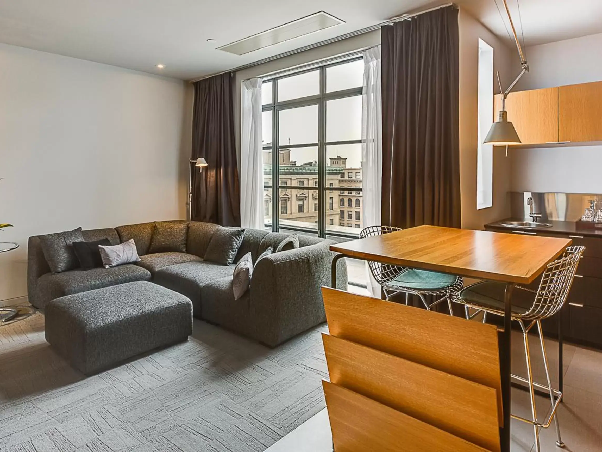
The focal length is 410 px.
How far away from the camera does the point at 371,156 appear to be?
3.92 m

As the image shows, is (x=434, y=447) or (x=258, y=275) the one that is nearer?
(x=434, y=447)

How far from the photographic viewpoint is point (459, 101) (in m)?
3.27

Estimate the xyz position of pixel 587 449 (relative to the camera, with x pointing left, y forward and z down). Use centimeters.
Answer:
(-145, 199, 113)

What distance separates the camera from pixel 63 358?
10.5ft

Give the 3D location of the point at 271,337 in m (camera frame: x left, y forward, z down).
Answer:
(0.23, 3.23, 0.88)

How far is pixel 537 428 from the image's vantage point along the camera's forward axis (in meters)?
1.88

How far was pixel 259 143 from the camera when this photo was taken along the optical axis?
5.15 metres

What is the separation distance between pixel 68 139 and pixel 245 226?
225 centimetres

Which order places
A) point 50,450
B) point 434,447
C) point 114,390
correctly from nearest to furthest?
point 434,447 < point 50,450 < point 114,390

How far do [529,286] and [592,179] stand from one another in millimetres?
1791

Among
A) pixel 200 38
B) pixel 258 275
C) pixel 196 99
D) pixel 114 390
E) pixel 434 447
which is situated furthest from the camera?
pixel 196 99

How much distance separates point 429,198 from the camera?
341cm

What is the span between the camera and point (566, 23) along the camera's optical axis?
3406 millimetres

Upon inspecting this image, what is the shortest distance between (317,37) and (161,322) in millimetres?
3001

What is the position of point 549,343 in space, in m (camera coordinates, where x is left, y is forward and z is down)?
(-2.05, 3.27, 0.96)

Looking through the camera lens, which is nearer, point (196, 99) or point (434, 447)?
point (434, 447)

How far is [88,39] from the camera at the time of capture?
164 inches

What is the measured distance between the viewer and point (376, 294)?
3894mm

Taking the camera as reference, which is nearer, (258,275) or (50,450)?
(50,450)

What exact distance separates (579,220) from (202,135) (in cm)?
461

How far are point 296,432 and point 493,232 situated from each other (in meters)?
2.02

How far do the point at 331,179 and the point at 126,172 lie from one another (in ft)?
8.85
